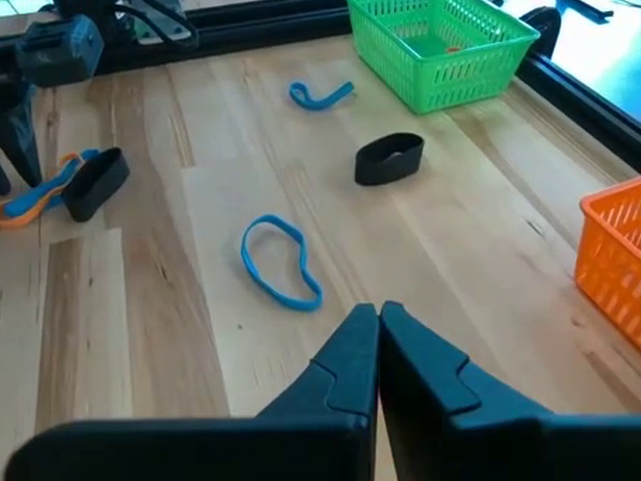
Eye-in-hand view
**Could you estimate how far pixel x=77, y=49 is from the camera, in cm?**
~25.3 cm

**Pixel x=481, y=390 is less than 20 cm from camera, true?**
Yep

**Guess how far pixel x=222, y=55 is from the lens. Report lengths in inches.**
~18.3 in

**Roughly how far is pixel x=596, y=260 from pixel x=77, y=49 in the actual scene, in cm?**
~30.1 cm

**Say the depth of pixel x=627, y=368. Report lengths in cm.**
~22.4 cm

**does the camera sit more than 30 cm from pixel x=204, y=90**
Yep

